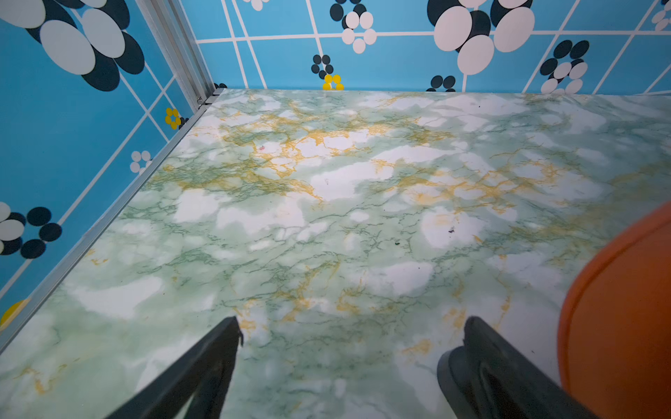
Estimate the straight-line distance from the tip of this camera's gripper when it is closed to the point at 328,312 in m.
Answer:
0.080

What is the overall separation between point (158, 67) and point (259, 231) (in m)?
0.321

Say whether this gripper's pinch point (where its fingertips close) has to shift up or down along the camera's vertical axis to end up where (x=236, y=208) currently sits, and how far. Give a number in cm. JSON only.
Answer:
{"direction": "up", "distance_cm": 4.0}

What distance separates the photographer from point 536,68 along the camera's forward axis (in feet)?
1.292

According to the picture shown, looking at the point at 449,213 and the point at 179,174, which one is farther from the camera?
the point at 179,174

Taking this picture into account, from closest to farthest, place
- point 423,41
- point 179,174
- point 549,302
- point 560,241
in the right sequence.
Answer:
point 549,302 < point 560,241 < point 179,174 < point 423,41

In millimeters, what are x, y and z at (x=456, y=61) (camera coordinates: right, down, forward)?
(183, -212, 393)

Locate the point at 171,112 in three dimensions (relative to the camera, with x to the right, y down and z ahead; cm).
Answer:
(-28.0, -12.6, 37.3)

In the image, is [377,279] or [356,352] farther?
[377,279]

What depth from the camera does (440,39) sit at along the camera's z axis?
1.223 ft

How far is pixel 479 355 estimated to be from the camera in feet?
0.251

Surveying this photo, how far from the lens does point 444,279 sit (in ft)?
0.606

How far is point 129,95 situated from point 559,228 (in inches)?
20.26

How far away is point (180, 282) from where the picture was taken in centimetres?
18.3

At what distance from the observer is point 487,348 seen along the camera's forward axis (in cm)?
7.3

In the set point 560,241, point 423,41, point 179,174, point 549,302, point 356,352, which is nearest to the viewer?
point 356,352

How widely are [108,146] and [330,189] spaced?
281 mm

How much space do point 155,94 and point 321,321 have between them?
15.39 inches

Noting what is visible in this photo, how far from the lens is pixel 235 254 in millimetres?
198

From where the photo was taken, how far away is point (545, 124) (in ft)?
1.057

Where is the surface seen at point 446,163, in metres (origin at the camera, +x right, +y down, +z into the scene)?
(0.115, -0.036, 0.272)

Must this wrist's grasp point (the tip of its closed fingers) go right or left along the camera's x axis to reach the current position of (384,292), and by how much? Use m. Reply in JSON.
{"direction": "right", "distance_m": 0.028}

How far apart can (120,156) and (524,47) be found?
604 millimetres

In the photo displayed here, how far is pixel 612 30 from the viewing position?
354mm

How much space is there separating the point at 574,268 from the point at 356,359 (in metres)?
0.189

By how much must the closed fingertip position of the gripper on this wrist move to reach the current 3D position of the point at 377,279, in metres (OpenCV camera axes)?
(0.024, 0.010, 0.089)
